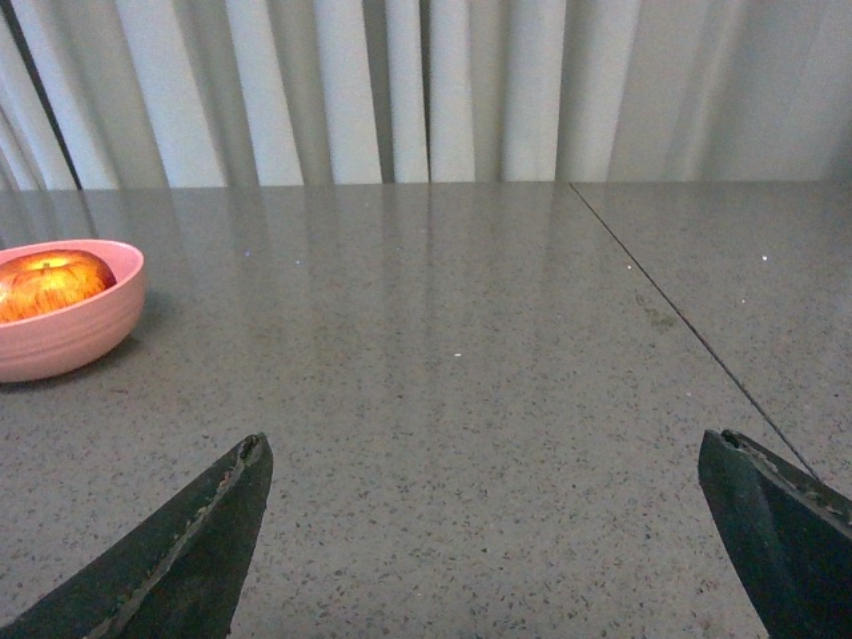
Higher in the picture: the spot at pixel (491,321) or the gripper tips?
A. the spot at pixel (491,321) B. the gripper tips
A
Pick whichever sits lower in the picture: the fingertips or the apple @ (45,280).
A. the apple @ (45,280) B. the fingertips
B
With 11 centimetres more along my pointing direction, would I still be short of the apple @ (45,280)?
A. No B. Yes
B
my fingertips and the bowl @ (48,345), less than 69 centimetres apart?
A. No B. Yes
B
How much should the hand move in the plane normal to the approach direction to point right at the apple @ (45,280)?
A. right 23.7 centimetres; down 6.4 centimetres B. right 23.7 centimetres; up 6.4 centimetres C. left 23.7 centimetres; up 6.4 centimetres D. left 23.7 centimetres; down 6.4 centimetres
D
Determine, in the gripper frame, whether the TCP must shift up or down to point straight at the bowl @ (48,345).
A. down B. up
A
